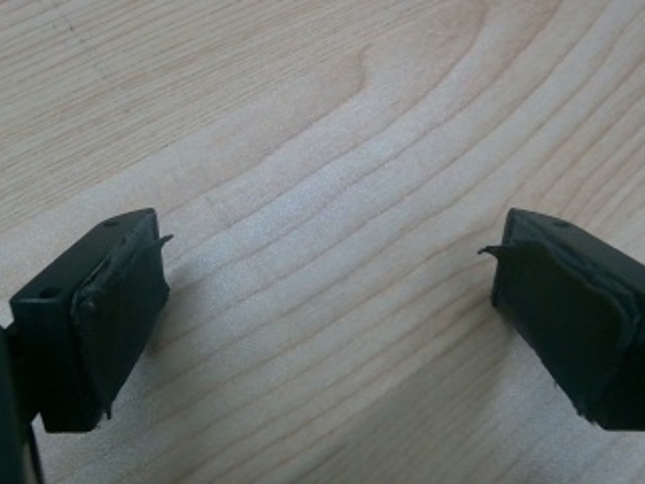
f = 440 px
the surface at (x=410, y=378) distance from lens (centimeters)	10
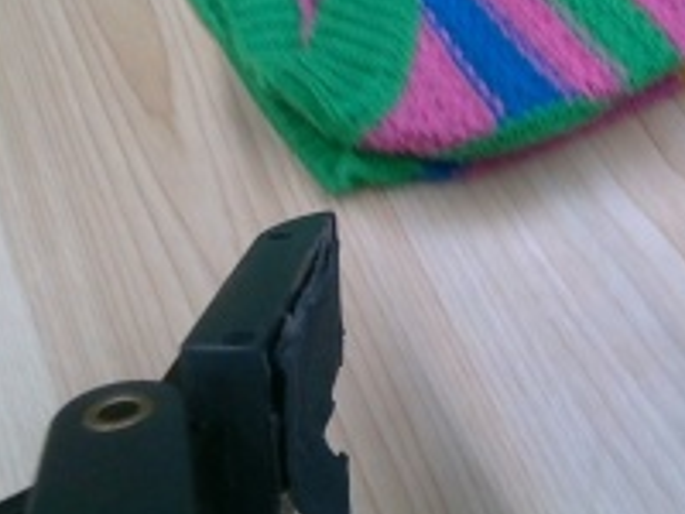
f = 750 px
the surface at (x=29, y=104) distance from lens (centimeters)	18
